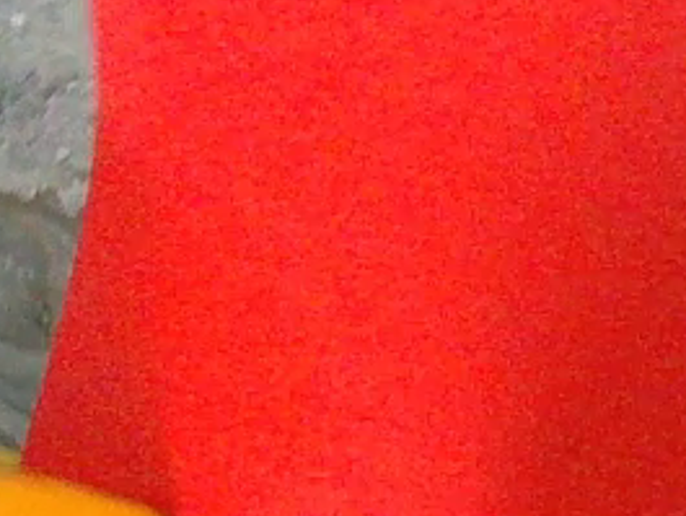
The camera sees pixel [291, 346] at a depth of 11.9cm.
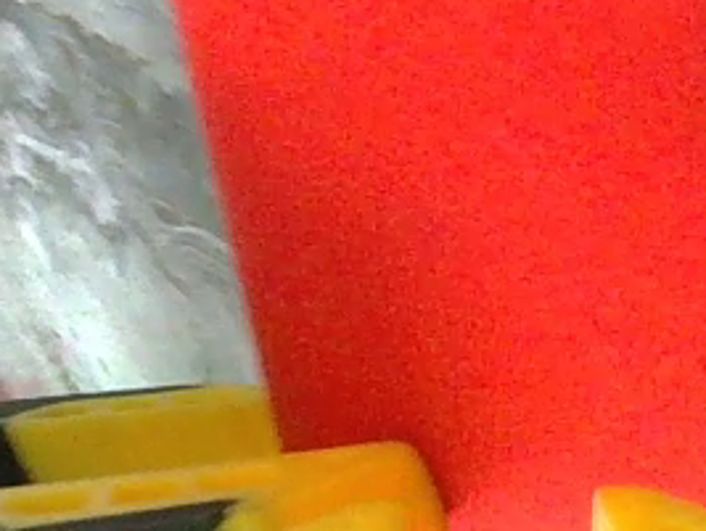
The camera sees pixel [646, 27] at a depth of 11.2cm.
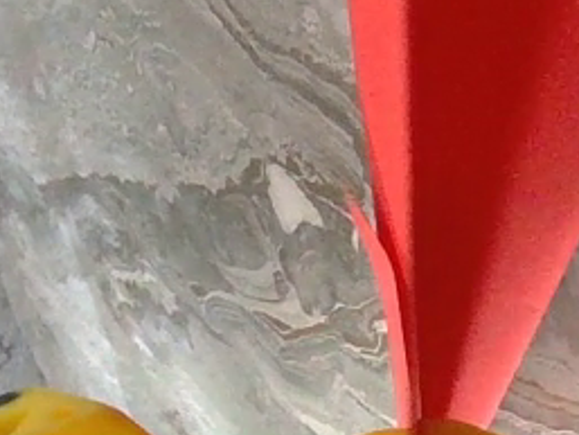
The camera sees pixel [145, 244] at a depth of 32.1cm.
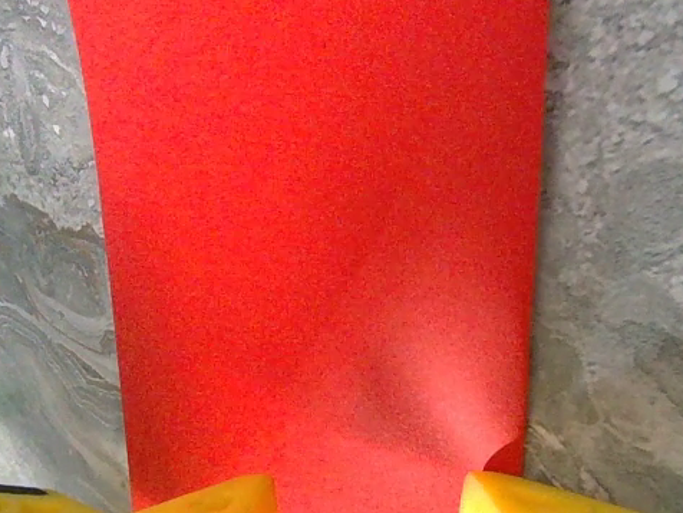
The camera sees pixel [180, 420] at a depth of 13.2cm.
